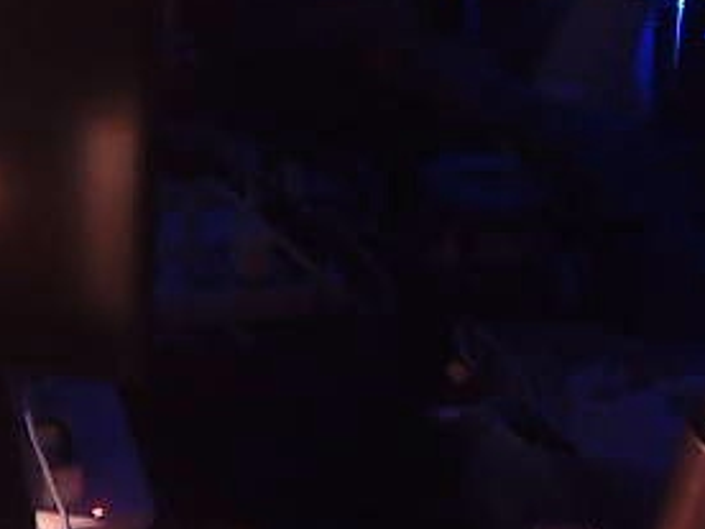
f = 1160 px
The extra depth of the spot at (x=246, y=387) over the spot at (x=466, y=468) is 0.118m.
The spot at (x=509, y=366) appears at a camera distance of 0.786m.
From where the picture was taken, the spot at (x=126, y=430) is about 0.802m away.
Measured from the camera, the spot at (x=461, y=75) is 0.950m away.
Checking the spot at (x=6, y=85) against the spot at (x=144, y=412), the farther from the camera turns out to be the spot at (x=144, y=412).
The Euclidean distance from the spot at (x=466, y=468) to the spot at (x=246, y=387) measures 0.200m.
